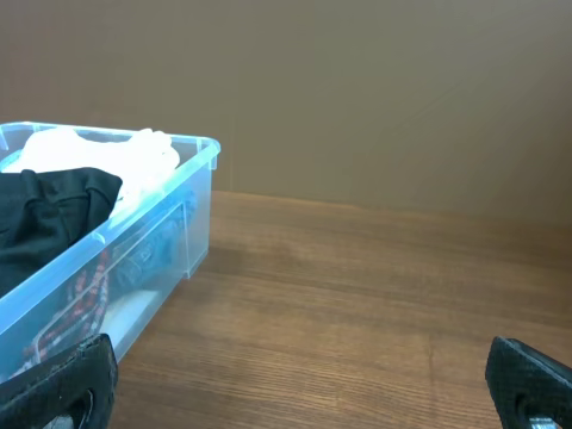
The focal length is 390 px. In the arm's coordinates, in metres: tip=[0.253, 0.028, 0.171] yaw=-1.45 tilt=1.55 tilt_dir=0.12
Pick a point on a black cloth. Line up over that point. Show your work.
Black cloth: pixel (11, 218)
Going straight down, the gripper lands: below the picture
Error right in the picture ≈ -0.198 m
Error up in the picture ≈ 0.156 m
Picture right, in the arm's axes = (cos(yaw), sin(yaw)) = (cos(-1.45), sin(-1.45)) = (0.121, -0.993)
Picture up, in the arm's axes = (-sin(yaw), cos(yaw)) = (0.993, 0.121)
Move = error right * picture right + error up * picture up = -0.198 * (0.121, -0.993) + 0.156 * (0.993, 0.121) = (0.131, 0.215) m
Goal = tip + move = (0.253, 0.028) + (0.131, 0.215) = (0.384, 0.243) m
Length of the move = sqrt(0.131^2 + 0.215^2) = 0.252 m
Lined up before moving (within 0.02 m)? 0.252 >= 0.02, so no
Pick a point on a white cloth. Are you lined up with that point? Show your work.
White cloth: pixel (141, 160)
Going straight down, the gripper lands: below the picture
Error right in the picture ≈ -0.176 m
Error up in the picture ≈ 0.313 m
Picture right, in the arm's axes = (cos(yaw), sin(yaw)) = (cos(-1.45), sin(-1.45)) = (0.121, -0.993)
Picture up, in the arm's axes = (-sin(yaw), cos(yaw)) = (0.993, 0.121)
Move = error right * picture right + error up * picture up = -0.176 * (0.121, -0.993) + 0.313 * (0.993, 0.121) = (0.290, 0.213) m
Goal = tip + move = (0.253, 0.028) + (0.290, 0.213) = (0.543, 0.241) m
Length of the move = sqrt(0.290^2 + 0.213^2) = 0.360 m
Lined up (within 0.02 m)? 0.360 >= 0.02, so no
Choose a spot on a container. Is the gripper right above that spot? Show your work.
Container: pixel (143, 250)
Going straight down, the gripper lands: below the picture
Error right in the picture ≈ -0.138 m
Error up in the picture ≈ 0.210 m
Picture right, in the arm's axes = (cos(yaw), sin(yaw)) = (cos(-1.45), sin(-1.45)) = (0.121, -0.993)
Picture up, in the arm's axes = (-sin(yaw), cos(yaw)) = (0.993, 0.121)
Move = error right * picture right + error up * picture up = -0.138 * (0.121, -0.993) + 0.210 * (0.993, 0.121) = (0.192, 0.162) m
Goal = tip + move = (0.253, 0.028) + (0.192, 0.162) = (0.445, 0.190) m
Length of the move = sqrt(0.192^2 + 0.162^2) = 0.251 m
Lined up (within 0.02 m)? 0.251 >= 0.02, so no
